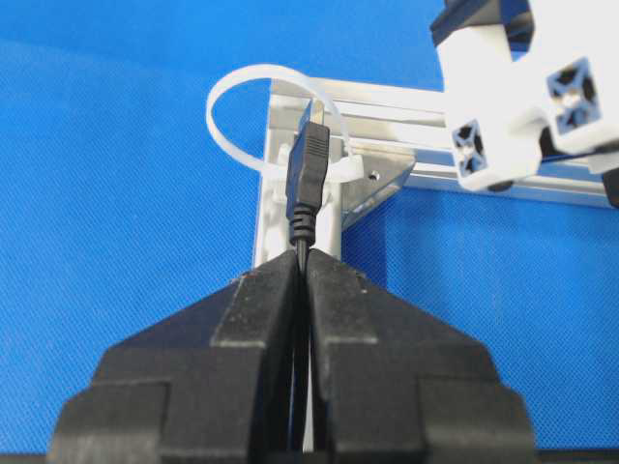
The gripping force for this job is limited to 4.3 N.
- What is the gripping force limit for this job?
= The gripping force limit is 4.3 N.
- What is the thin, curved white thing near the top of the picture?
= It is a thin white loop, open in the middle, that looks like a bent strip or cable.
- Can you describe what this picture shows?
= A dark gripper at the bottom holds a small dark piece near a white loop and a pale frame on a blue surface, with a white jointed device at the upper right.
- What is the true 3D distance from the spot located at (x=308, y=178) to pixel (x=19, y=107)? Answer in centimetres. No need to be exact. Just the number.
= 16
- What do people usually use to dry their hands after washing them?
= A towel
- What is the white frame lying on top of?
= The white frame is on top of a blue surface.
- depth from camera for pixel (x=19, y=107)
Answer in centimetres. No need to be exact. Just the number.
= 26
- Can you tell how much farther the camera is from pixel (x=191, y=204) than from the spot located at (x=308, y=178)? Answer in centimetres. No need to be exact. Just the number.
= 9
